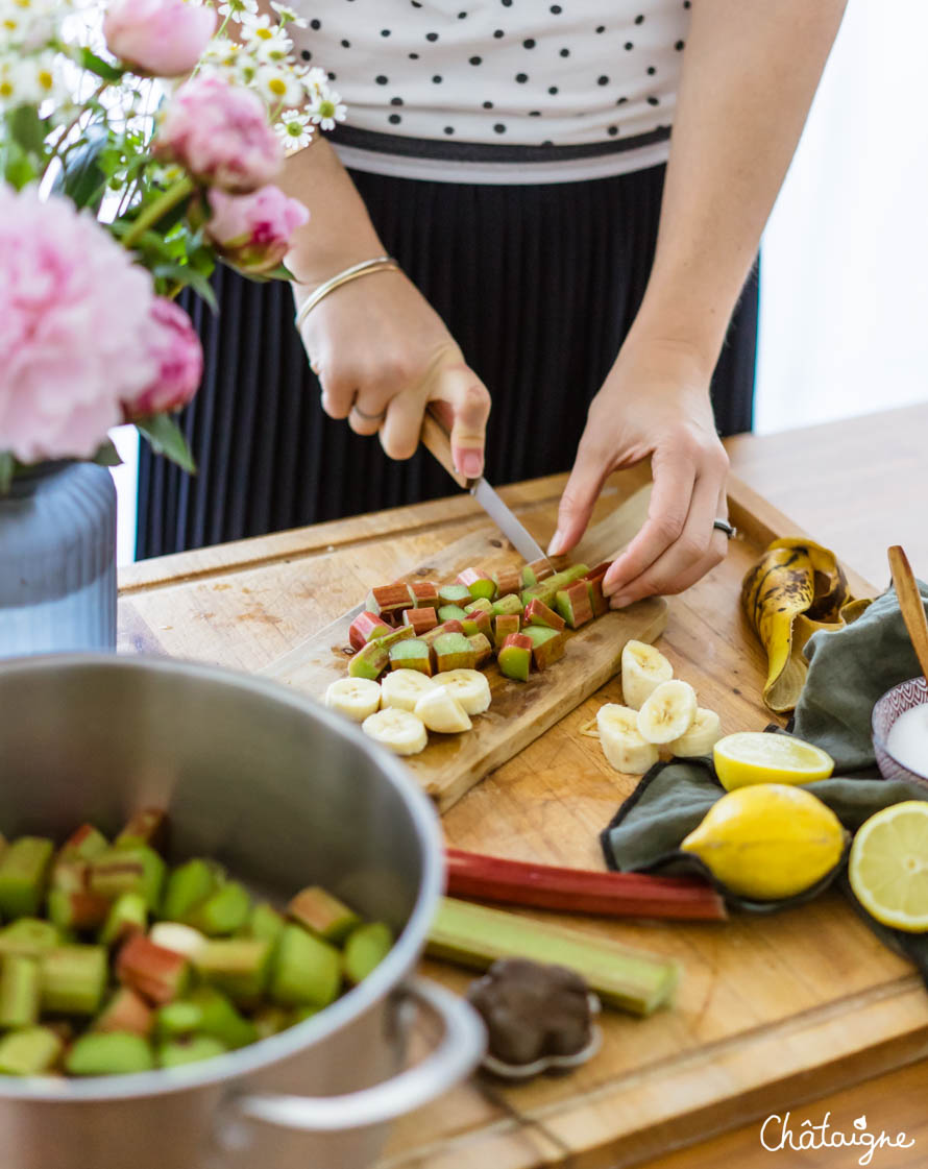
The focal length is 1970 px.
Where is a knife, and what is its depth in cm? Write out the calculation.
Position in the image: (481, 491)
Edges: (422, 421), (546, 562)
Apparent size = sqrt((546 - 422)**2 + (562 - 421)**2) = 188 px
Actual size ~ 11.2 cm
Depth = focal length * actual size / apparent size = 1970 * 11.2 / 188 = 117.4 cm
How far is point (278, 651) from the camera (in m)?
1.10
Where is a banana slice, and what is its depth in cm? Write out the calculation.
Position in the image: (625, 740)
Edges: (606, 704), (643, 774)
Apparent size = sqrt((643 - 606)**2 + (774 - 704)**2) = 79 px
Actual size ~ 4.1 cm
Depth = focal length * actual size / apparent size = 1970 * 4.1 / 79 = 102.2 cm
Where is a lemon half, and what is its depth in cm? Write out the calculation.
Position in the image: (767, 760)
Edges: (713, 757), (833, 762)
Apparent size = sqrt((833 - 713)**2 + (762 - 757)**2) = 120 px
Actual size ~ 6.0 cm
Depth = focal length * actual size / apparent size = 1970 * 6.0 / 120 = 98.5 cm
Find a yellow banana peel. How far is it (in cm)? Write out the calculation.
Position in the image: (795, 611)
Edges: (776, 712), (806, 541)
Apparent size = sqrt((806 - 776)**2 + (712 - 541)**2) = 174 px
Actual size ~ 9.9 cm
Depth = focal length * actual size / apparent size = 1970 * 9.9 / 174 = 112.1 cm
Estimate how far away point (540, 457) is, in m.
1.38
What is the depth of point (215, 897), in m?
0.81
